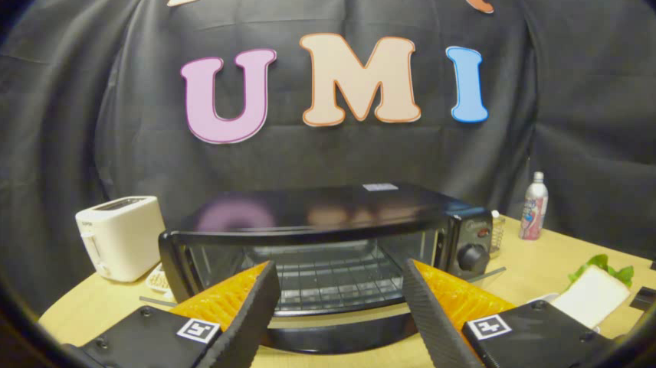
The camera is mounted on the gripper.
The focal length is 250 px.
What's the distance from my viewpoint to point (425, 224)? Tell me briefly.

Looks like 8.9 inches.

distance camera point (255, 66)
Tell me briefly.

25.3 inches or so.

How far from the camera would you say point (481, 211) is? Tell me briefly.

About 9.2 inches.

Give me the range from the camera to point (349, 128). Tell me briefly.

The depth is 28.2 inches.

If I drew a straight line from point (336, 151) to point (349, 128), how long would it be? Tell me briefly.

Straight line: 3.4 inches.

